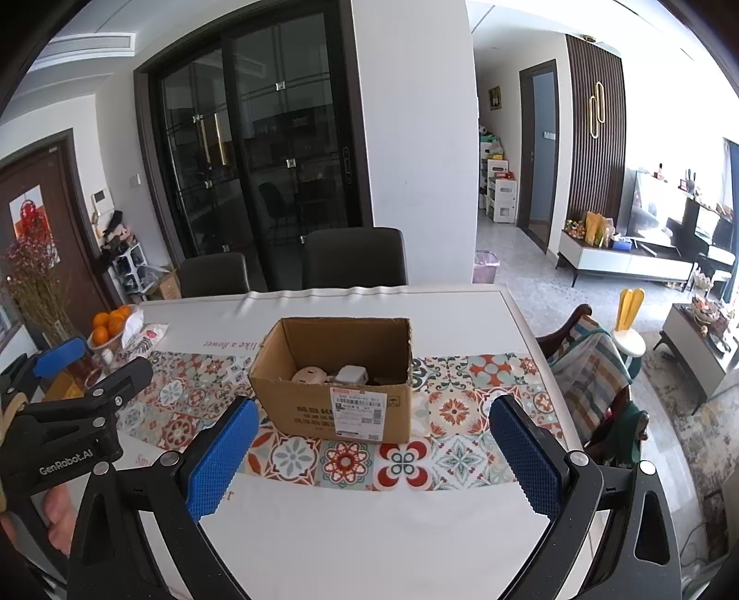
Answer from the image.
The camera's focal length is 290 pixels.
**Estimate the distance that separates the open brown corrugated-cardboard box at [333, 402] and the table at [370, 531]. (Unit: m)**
Roughly 0.20m.

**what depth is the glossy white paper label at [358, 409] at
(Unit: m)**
0.38m or so.

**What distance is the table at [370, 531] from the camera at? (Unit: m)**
Depth: 0.32m.

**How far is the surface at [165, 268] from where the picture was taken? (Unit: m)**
Approximately 1.81m.

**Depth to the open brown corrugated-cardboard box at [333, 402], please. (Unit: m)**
Close to 0.38m.

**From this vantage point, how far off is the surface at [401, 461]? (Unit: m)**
It's roughly 0.41m from the lens.

